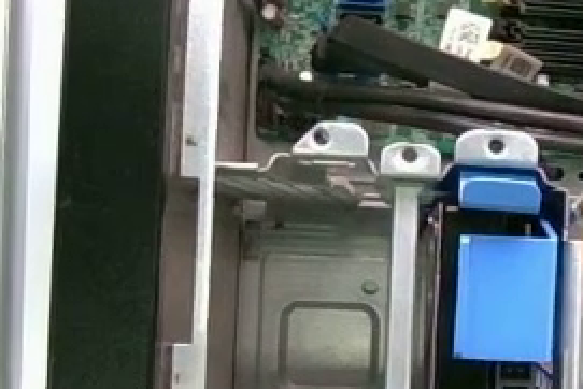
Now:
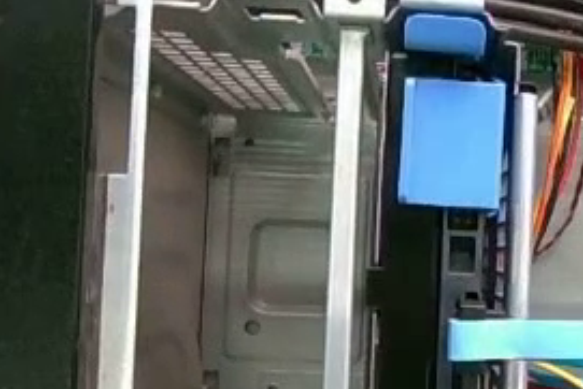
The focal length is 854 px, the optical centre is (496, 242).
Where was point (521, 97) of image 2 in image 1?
[570, 244]
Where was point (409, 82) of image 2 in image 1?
[464, 239]
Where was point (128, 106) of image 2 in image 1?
[192, 271]
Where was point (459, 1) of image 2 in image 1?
[512, 157]
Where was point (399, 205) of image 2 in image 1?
[453, 360]
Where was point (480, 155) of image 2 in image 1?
[533, 309]
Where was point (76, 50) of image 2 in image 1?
[144, 229]
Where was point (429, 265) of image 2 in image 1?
out of view
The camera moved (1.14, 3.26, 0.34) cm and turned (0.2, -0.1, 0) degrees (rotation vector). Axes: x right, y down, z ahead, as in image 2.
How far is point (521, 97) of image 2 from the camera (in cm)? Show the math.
In image 1: (570, 244)
Lens distortion: small
With the camera's turn undone = (570, 244) rotated by (-0.2, 0.1, 0) degrees = (572, 247)
Disparity in y = 247 - 97 = 150 px
Pixels from centre = 247 - 242 = 5 px
Depth = (focal length · move down - pixels from centre · move ahead) / disparity = (854 · 3.26 - 5 · 0.34) / 150 = (2784.04 - 1.7) / 150 = 2782.34 / 150 = 18.5 cm
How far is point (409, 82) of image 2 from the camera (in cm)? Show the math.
In image 1: (464, 239)
Lens distortion: small
With the camera's turn undone = (464, 239) rotated by (-0.2, 0.1, 0) degrees = (465, 242)
Disparity in y = 242 - 82 = 160 px
Pixels from centre = 242 - 242 = 0 px
Depth = (focal length · move down - pixels from centre · move ahead) / disparity = (854 · 3.26 - 0 · 0.34) / 160 = (2784.04 - 0) / 160 = 2784.04 / 160 = 17.4 cm
